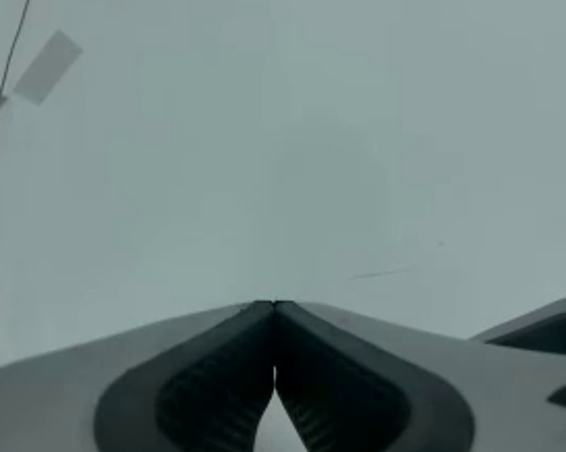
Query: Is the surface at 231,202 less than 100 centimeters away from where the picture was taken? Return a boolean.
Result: true
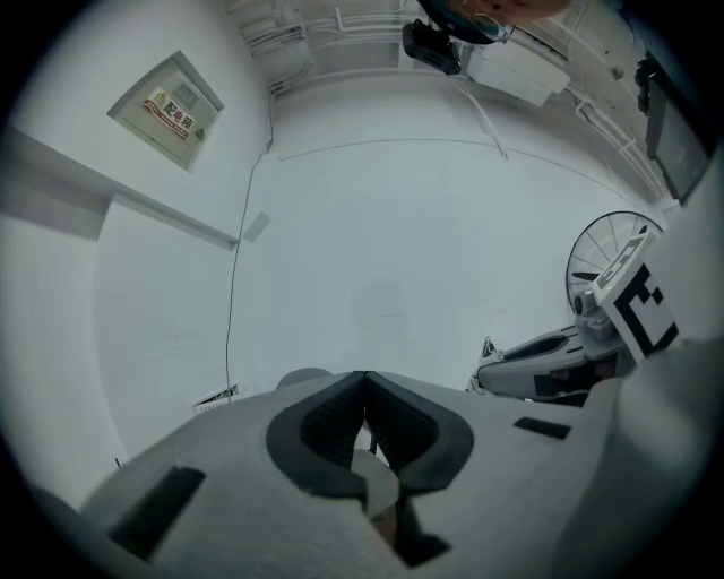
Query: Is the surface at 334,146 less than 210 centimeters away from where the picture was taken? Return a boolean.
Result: true
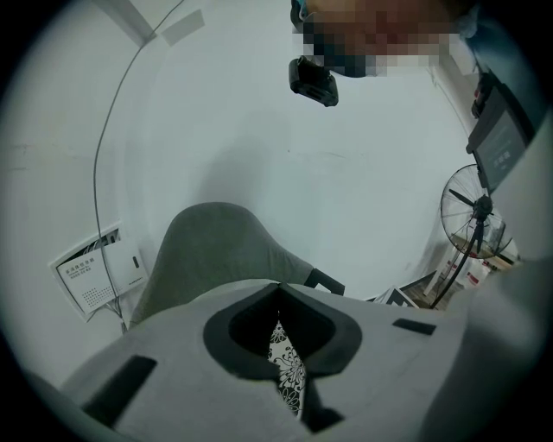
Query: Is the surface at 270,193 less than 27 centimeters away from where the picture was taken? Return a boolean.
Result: false
